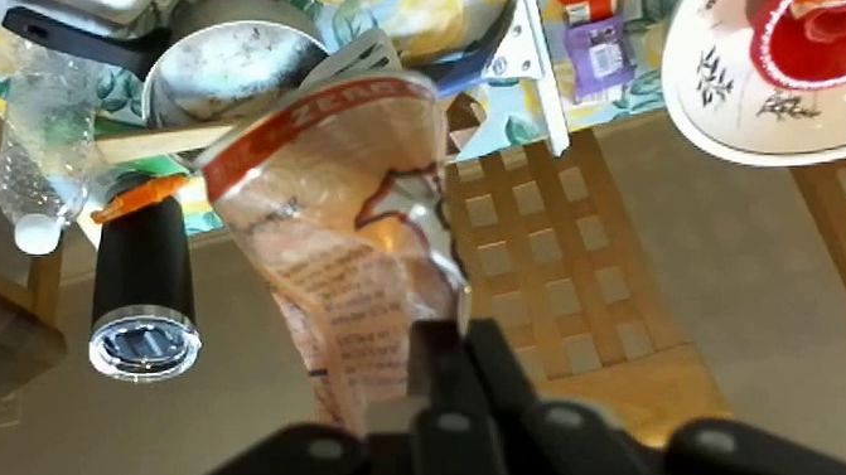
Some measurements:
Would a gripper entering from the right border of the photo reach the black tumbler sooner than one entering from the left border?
No
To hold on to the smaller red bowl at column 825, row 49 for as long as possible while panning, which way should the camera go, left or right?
Right
